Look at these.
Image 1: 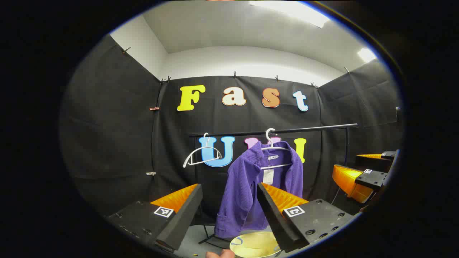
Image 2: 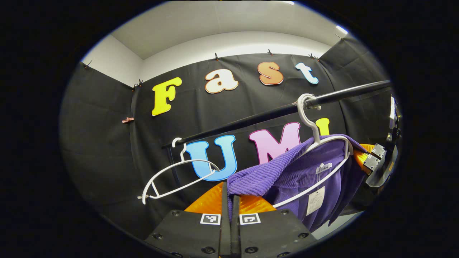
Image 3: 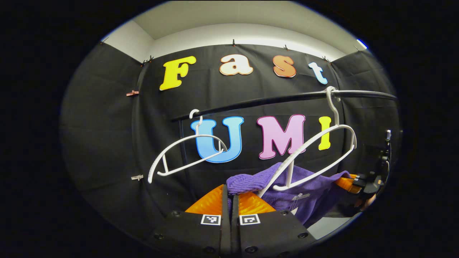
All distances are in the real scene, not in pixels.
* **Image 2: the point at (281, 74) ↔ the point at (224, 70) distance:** 44.6 centimeters.
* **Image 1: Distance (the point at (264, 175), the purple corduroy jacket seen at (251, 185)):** 9.3 centimeters.
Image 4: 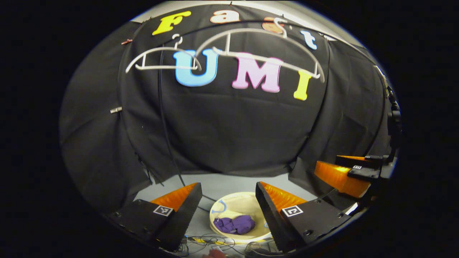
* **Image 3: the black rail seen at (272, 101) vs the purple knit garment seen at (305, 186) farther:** The black rail.
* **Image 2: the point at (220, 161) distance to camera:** 66.9 centimeters.
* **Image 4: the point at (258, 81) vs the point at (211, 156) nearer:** The point at (258, 81).
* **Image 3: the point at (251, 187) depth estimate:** 10.7 centimeters.
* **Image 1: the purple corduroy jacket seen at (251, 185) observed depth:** 44.3 centimeters.
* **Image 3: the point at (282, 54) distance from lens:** 67.8 centimeters.
